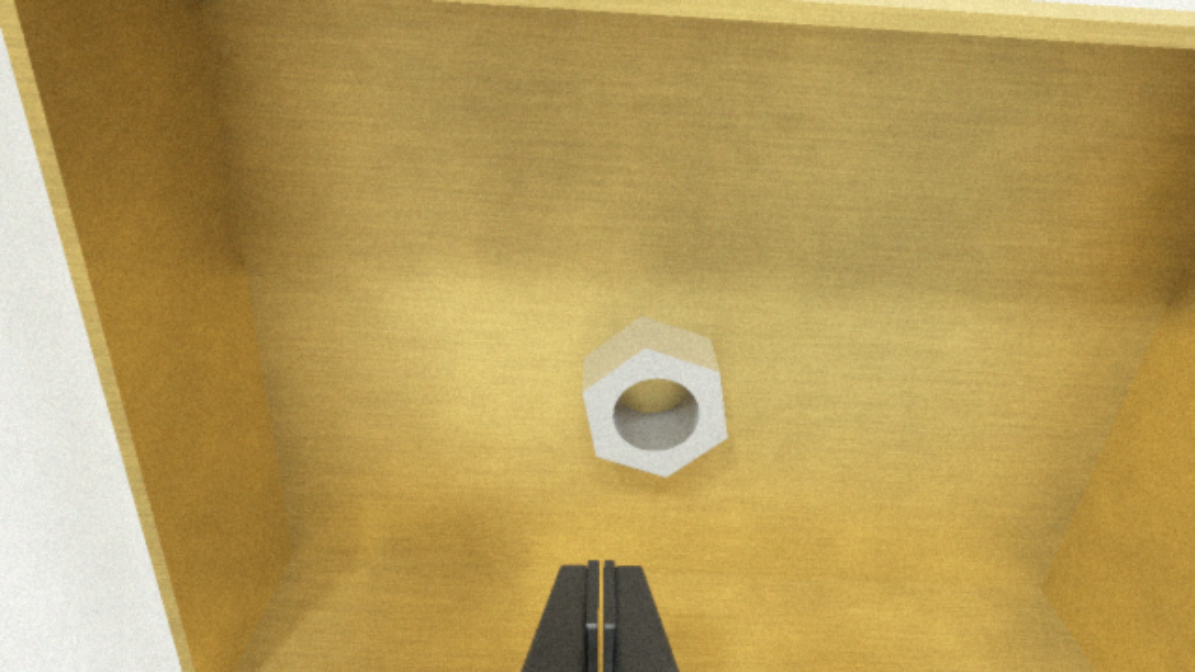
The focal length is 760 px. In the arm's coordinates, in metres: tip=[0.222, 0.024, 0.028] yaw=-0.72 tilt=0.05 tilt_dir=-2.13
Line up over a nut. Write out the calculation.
Nut: pixel (661, 430)
Going straight down, the gripper lands at: (600, 403)
Gap right in the picture: about 0.018 m
Gap up in the picture: about -0.016 m
Picture right, in the arm's axes = (cos(yaw), sin(yaw)) = (cos(-0.72), sin(-0.72)) = (0.752, -0.659)
Picture up, in the arm's axes = (-sin(yaw), cos(yaw)) = (0.659, 0.752)
Move = gap right * picture right + gap up * picture up = 0.018 * (0.752, -0.659) + (-0.016) * (0.659, 0.752) = (0.003, -0.024) m
Target = tip + move = (0.222, 0.024) + (0.003, -0.024) = (0.225, 0.000) m
Distance to move = sqrt(0.003^2 + (-0.024)^2) = 0.024 m
Already lined up (within 0.02 m)? 0.024 >= 0.02, so no
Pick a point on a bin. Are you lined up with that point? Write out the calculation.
Bin: pixel (579, 178)
Going straight down, the gripper lands at: (600, 403)
Gap right in the picture: about -0.007 m
Gap up in the picture: about 0.059 m
Picture right, in the arm's axes = (cos(yaw), sin(yaw)) = (cos(-0.72), sin(-0.72)) = (0.752, -0.659)
Picture up, in the arm's axes = (-sin(yaw), cos(yaw)) = (0.659, 0.752)
Move = gap right * picture right + gap up * picture up = -0.007 * (0.752, -0.659) + 0.059 * (0.659, 0.752) = (0.034, 0.049) m
Target = tip + move = (0.222, 0.024) + (0.034, 0.049) = (0.256, 0.073) m
Distance to move = sqrt(0.034^2 + 0.049^2) = 0.060 m
Lined up (within 0.02 m)? 0.060 >= 0.02, so no
